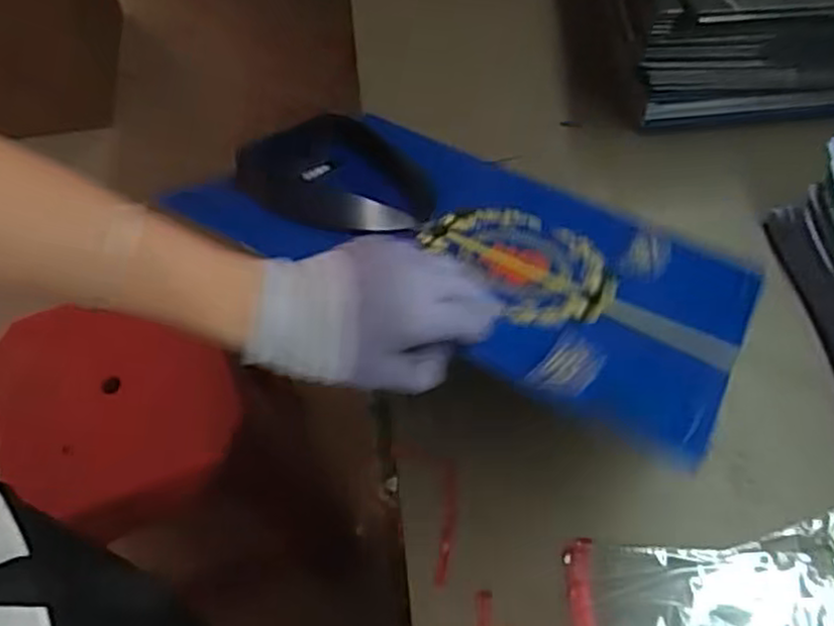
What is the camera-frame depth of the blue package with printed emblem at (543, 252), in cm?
57.4
